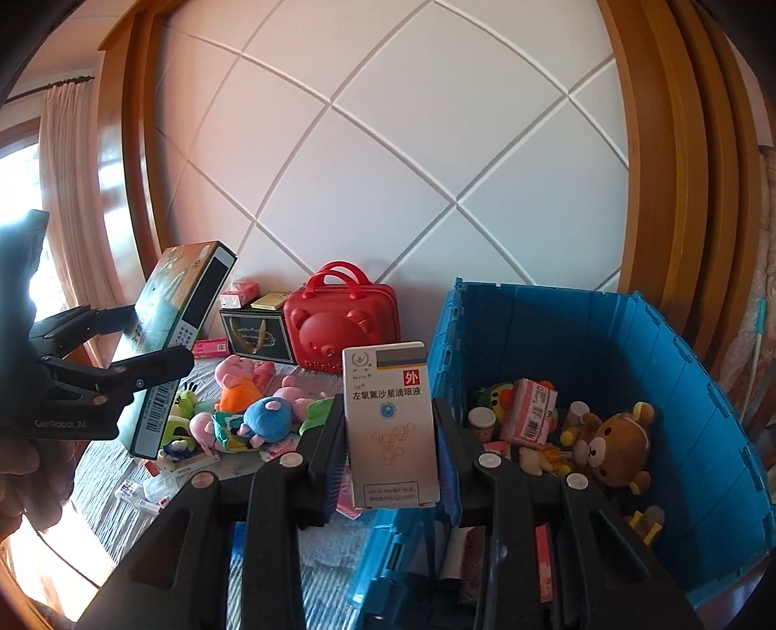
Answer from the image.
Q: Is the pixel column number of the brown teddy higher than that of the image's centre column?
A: yes
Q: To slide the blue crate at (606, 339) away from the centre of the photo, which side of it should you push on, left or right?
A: left
